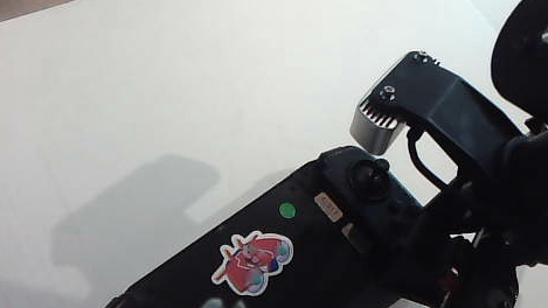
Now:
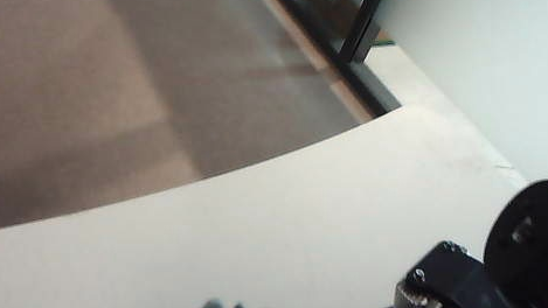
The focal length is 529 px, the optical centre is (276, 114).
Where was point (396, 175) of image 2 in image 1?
out of view
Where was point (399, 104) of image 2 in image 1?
out of view
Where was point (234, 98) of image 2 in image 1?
out of view
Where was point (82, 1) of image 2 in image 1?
out of view
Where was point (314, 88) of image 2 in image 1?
out of view
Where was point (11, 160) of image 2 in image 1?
out of view
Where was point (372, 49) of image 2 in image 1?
out of view
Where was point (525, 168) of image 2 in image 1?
out of view
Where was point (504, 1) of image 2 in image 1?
out of view
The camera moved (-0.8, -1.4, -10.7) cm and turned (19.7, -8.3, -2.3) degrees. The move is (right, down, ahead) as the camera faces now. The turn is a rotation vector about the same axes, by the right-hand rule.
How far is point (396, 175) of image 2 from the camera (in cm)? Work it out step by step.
Same point in image 1: out of view, so can't triangulate
Estimated depth: about 58.0 cm
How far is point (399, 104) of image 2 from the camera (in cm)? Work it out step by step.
Same point in image 1: out of view, so can't triangulate
Estimated depth: about 199.2 cm
